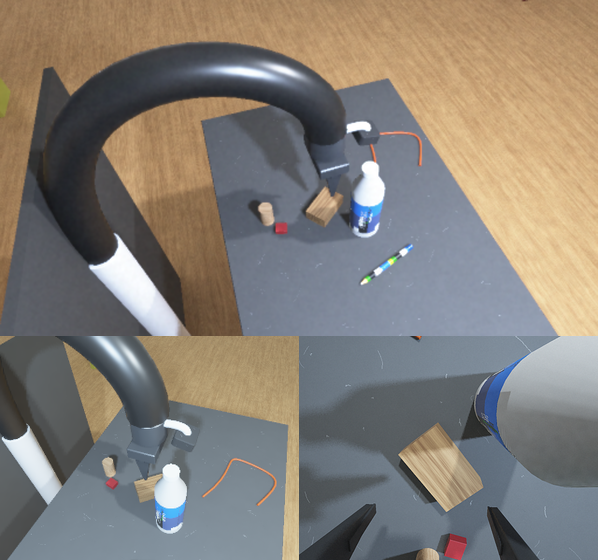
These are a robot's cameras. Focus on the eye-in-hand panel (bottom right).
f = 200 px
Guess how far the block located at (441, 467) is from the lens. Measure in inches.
8.0 in
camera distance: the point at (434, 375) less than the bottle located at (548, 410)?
No
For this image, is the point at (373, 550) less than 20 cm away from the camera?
No
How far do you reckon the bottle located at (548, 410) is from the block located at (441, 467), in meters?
0.148 m
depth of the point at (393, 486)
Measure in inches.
9.4 in
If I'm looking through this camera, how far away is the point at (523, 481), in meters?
0.234 m
